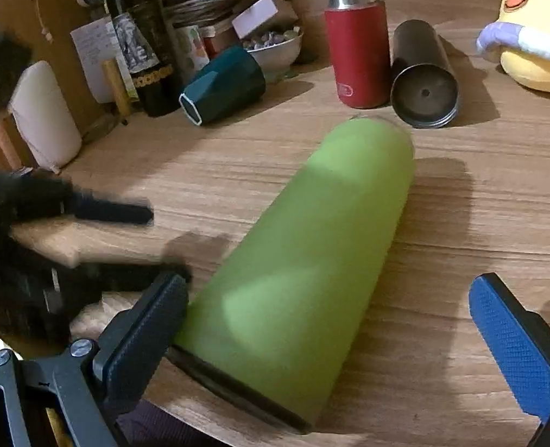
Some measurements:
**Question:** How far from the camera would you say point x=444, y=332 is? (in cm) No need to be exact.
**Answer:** roughly 14cm

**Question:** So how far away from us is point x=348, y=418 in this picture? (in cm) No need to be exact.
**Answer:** roughly 13cm

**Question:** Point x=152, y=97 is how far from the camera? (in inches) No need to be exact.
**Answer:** roughly 17in

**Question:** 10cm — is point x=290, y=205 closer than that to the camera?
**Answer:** no

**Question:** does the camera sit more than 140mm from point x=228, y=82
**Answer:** yes

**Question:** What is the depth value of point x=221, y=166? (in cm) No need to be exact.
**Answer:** roughly 31cm

